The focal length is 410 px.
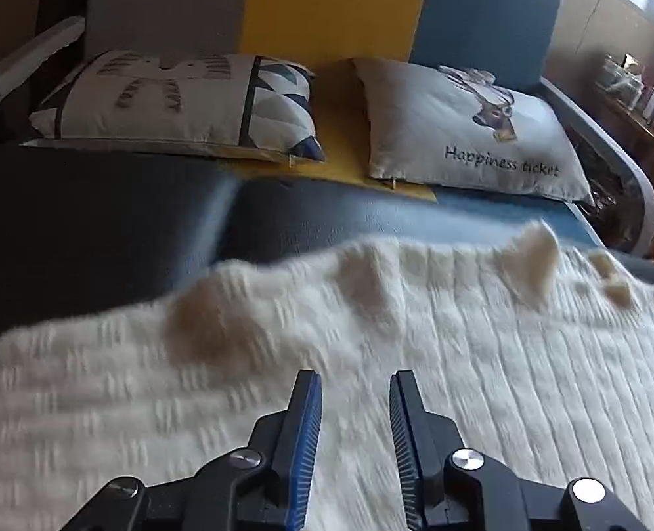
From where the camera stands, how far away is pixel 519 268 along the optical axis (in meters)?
0.25

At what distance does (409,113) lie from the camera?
0.68 m

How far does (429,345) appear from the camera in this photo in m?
0.20

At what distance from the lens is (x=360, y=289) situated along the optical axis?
0.21 metres

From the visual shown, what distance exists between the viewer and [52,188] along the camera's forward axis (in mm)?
257

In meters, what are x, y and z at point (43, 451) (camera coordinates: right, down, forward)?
(-0.117, 0.074, 0.121)

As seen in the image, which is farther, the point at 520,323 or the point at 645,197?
the point at 645,197

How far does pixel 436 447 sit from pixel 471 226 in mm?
261

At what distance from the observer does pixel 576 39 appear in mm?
1010

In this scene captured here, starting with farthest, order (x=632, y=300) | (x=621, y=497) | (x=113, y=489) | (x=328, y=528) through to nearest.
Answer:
(x=632, y=300) → (x=621, y=497) → (x=328, y=528) → (x=113, y=489)

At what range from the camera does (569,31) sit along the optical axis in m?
0.99

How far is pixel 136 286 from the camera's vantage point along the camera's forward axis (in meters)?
0.21

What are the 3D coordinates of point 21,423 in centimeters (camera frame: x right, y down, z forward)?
(-13.3, 6.6, 12.7)

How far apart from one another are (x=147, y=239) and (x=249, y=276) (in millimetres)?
98

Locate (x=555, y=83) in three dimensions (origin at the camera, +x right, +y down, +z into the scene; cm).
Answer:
(76.9, -63.2, 111.4)

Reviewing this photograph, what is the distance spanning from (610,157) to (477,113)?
0.31 m

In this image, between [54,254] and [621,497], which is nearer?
[621,497]

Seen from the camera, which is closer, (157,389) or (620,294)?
(157,389)

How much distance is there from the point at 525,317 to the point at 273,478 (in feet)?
0.69

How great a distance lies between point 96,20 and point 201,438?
2.986 ft

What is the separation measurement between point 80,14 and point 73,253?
80.2 centimetres

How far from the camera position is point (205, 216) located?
0.27 metres

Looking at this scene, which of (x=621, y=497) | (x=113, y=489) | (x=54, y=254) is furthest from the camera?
(x=54, y=254)
